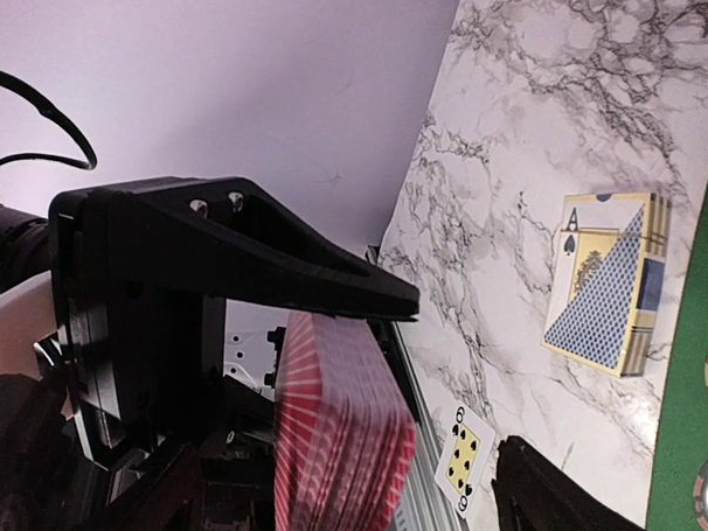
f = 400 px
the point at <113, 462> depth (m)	0.117
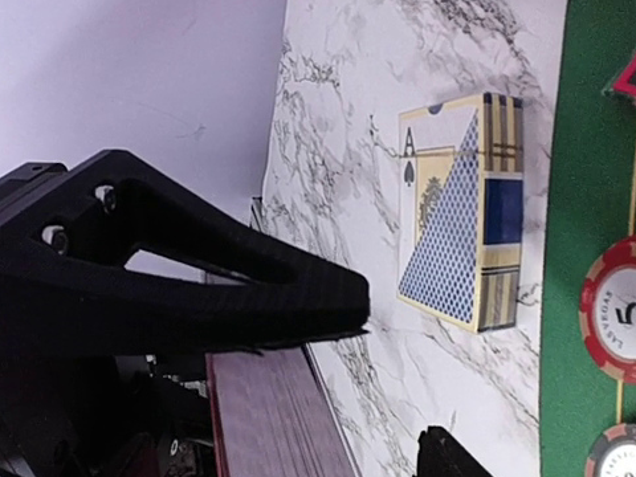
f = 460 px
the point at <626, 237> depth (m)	0.119
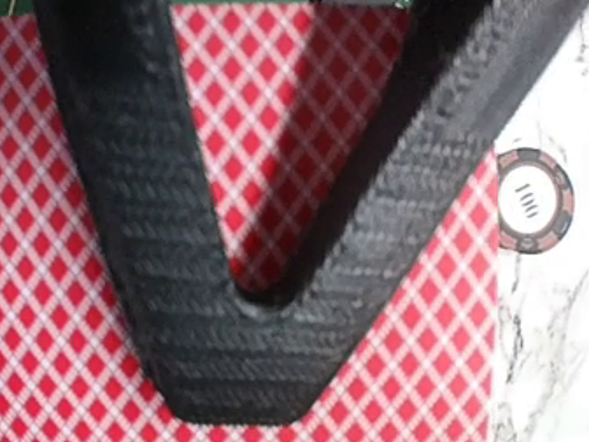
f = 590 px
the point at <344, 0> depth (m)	0.096
